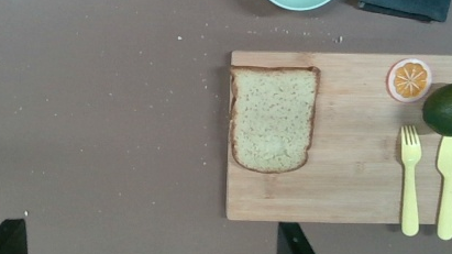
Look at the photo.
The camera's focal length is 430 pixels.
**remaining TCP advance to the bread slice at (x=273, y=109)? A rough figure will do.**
39 cm

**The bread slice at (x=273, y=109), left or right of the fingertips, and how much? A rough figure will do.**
13 cm right

